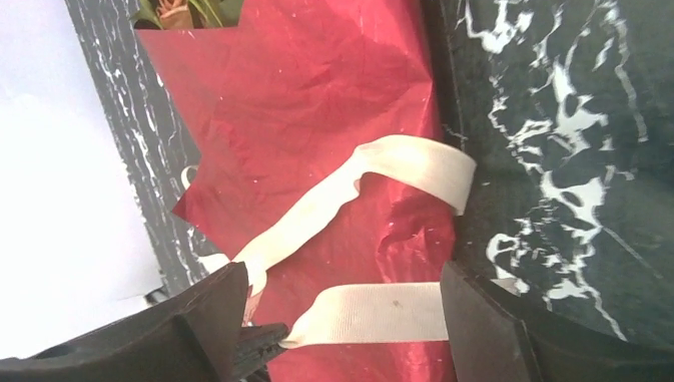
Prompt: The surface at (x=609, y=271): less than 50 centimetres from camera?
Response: Yes.

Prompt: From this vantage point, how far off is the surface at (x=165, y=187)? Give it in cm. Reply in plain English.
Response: Relative to the camera, the surface at (x=165, y=187) sits at a depth of 54.9 centimetres.

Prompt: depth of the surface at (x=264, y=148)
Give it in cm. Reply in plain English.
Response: The range from the camera to the surface at (x=264, y=148) is 30.2 centimetres.

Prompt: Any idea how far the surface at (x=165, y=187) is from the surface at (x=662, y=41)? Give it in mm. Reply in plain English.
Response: A string stretched from the surface at (x=165, y=187) to the surface at (x=662, y=41) would measure 517 millimetres.

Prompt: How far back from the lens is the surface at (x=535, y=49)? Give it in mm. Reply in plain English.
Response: The distance between the lens and the surface at (x=535, y=49) is 188 millimetres.

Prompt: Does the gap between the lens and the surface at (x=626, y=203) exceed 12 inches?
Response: No.

